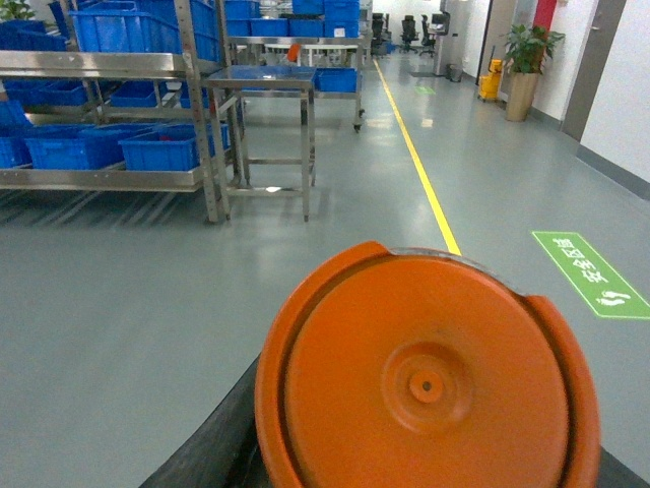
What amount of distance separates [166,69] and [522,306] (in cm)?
207.7

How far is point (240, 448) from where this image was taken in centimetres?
7.0

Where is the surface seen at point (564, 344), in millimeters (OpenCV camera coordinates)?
(40, 16, 70)

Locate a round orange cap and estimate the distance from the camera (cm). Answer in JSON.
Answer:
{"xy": [427, 386], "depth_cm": 7.2}

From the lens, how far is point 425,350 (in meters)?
0.07

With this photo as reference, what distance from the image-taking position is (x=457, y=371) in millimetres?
72

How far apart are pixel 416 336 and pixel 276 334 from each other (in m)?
0.03

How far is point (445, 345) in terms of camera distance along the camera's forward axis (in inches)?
2.85

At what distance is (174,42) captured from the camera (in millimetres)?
2007

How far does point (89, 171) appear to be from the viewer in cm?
208.7

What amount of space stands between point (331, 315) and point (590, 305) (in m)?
2.05

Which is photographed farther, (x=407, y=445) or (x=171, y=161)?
(x=171, y=161)

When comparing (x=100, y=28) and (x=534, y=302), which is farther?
(x=100, y=28)

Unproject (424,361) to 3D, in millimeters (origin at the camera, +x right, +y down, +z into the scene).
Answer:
(16, 19, 73)

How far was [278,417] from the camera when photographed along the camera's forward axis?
69mm

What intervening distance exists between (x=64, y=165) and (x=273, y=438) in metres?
2.54

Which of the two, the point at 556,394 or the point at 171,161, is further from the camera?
the point at 171,161

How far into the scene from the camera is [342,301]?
7.2 cm
